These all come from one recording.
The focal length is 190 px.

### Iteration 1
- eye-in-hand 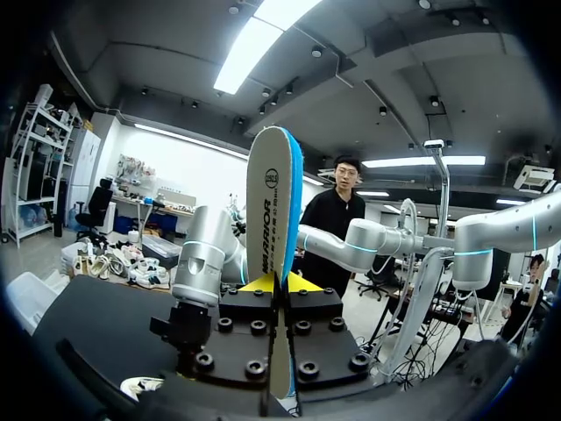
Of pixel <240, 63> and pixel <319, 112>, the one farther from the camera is pixel <319, 112>.
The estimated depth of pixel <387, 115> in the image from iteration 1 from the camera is 2.8 metres.

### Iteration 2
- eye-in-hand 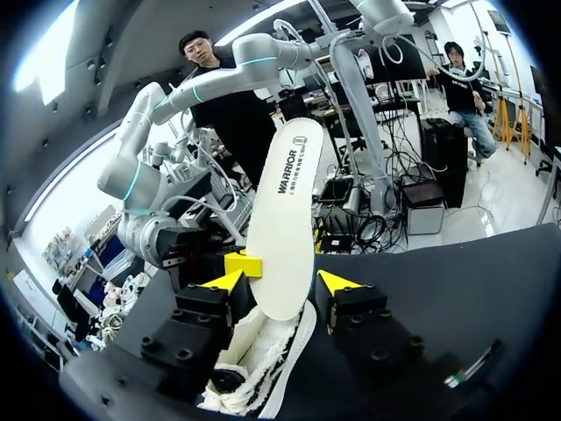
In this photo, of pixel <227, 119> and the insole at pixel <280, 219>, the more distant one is pixel <227, 119>.
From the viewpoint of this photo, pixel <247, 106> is 1.0 metres away.
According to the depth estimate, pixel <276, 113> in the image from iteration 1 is 3.1 metres from the camera.

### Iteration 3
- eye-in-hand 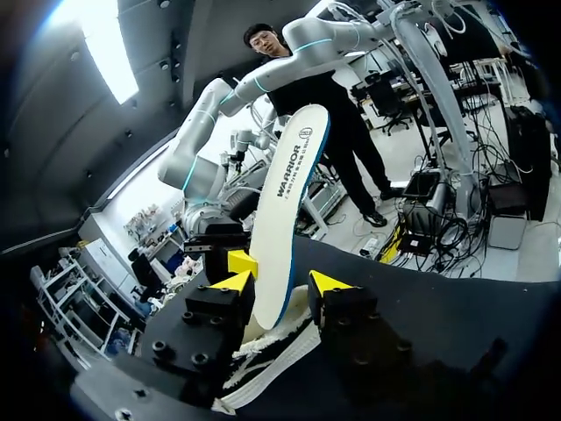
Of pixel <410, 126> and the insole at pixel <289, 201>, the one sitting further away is pixel <410, 126>.
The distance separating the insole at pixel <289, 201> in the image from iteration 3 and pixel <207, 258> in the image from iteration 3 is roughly 0.2 metres.
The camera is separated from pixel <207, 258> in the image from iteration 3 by 0.3 metres.
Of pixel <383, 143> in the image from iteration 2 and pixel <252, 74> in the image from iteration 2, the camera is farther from pixel <383, 143> in the image from iteration 2.
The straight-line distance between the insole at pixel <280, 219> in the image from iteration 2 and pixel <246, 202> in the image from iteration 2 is 1.8 metres.
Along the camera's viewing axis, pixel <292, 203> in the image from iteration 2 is 0.2 metres out.
